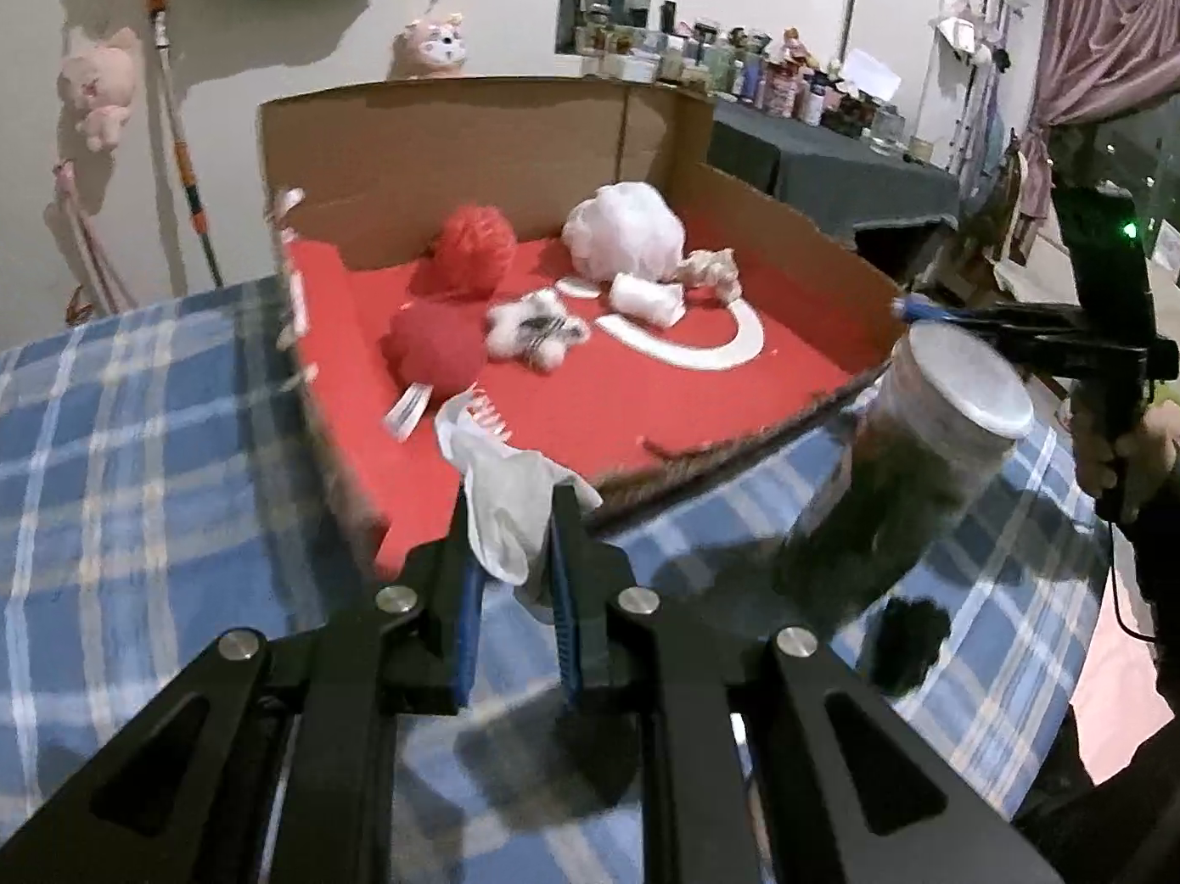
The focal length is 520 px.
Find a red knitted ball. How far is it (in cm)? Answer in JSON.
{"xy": [473, 249], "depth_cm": 31.7}
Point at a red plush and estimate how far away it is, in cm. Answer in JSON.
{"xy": [435, 345], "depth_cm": 26.3}
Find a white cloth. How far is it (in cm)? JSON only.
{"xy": [506, 483], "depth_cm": 11.2}
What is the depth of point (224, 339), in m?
0.297
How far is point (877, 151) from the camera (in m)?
1.086
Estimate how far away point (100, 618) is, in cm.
14.8
